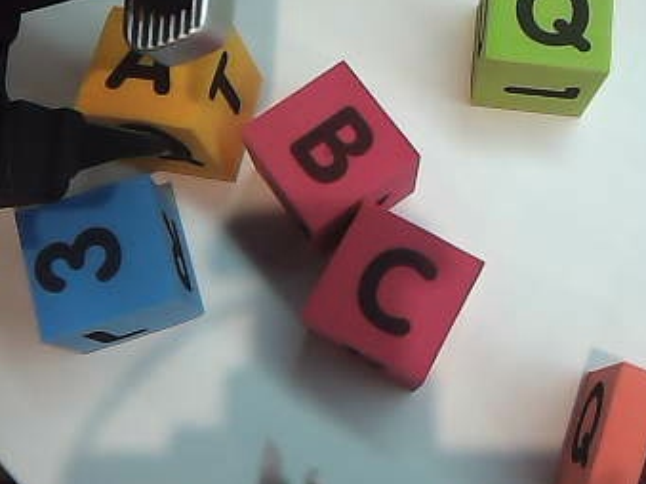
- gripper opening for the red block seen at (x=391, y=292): 4.9cm.
